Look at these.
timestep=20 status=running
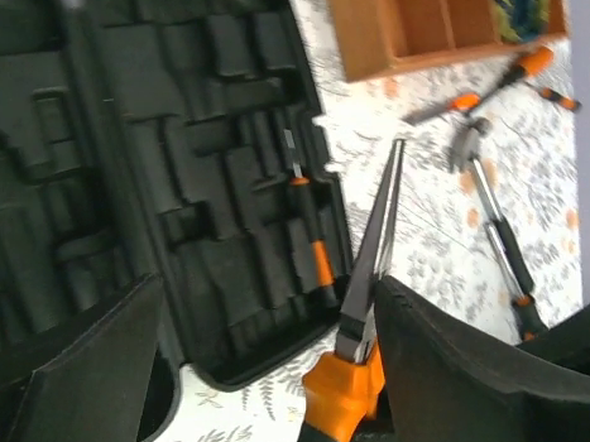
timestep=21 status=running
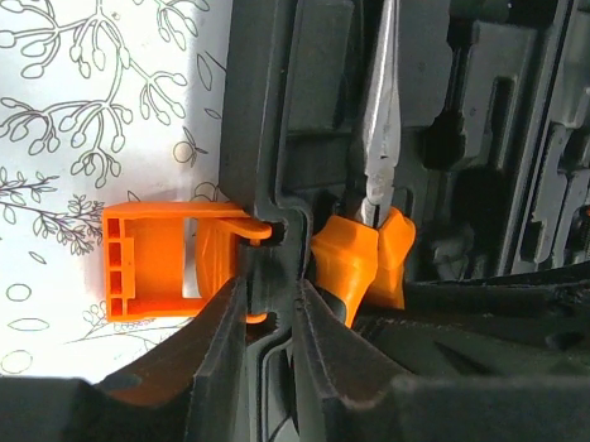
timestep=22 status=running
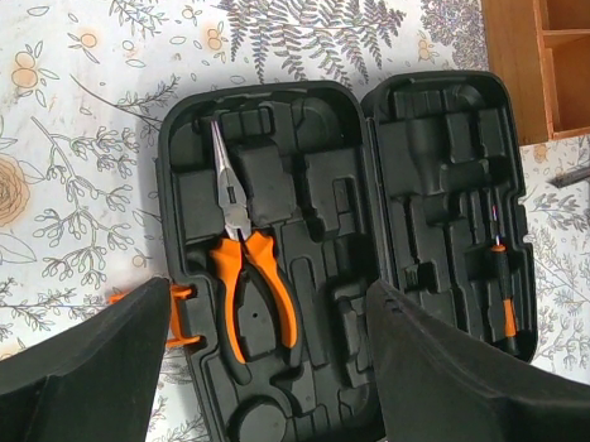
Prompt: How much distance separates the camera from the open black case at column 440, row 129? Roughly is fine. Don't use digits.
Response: Three hundred eighty-eight millimetres

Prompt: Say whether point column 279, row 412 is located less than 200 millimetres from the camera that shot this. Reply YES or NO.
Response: NO

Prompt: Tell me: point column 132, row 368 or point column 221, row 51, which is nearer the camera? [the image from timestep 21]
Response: Point column 132, row 368

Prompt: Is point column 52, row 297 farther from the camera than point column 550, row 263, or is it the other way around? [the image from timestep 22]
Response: Point column 550, row 263

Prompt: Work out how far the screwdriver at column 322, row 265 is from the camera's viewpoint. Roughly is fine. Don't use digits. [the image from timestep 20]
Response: Three hundred fifty millimetres

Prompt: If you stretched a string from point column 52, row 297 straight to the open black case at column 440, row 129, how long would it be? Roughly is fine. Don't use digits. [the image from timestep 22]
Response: Three hundred millimetres

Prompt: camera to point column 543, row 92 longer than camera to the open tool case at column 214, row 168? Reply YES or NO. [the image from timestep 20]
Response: YES

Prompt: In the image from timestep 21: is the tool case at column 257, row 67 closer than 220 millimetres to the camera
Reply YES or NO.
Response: YES

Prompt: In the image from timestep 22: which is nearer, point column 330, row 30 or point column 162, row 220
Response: Point column 162, row 220

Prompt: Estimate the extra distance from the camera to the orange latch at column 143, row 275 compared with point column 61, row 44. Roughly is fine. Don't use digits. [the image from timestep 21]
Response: Twenty-eight millimetres

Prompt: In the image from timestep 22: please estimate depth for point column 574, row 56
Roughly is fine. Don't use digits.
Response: Four hundred sixty-one millimetres

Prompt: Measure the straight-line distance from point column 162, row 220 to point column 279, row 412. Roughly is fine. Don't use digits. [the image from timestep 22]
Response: One hundred forty-eight millimetres

